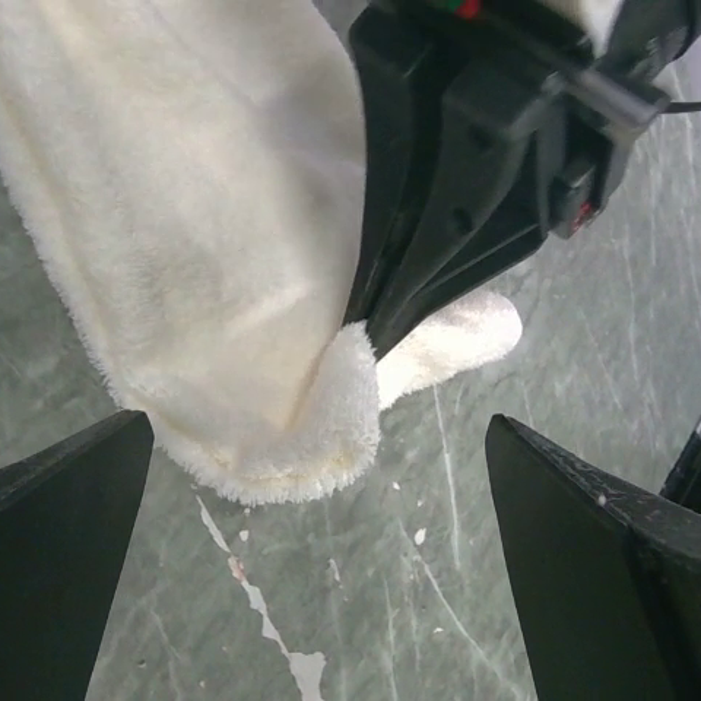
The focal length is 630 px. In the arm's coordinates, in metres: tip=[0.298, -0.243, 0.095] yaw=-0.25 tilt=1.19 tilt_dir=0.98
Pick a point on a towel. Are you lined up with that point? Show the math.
Towel: at (168, 120)
Spot straight below the gripper: (183, 437)
Offset right in the image ≈ -0.014 m
Offset up in the image ≈ 0.105 m
Image right, in the arm's axes = (cos(yaw), sin(yaw)) = (cos(-0.25), sin(-0.25)) = (0.969, -0.247)
Image up, in the arm's axes = (-sin(yaw), cos(yaw)) = (0.247, 0.969)
Move = offset right × image right + offset up × image up = -0.014 × (0.969, -0.247) + 0.105 × (0.247, 0.969) = (0.012, 0.105) m
Target = tip + move = (0.298, -0.243) + (0.012, 0.105) = (0.310, -0.138) m
Distance to move = √(0.012² + 0.105²) = 0.106 m
Lined up (within 0.02 m)? 0.106 ≥ 0.02, so no
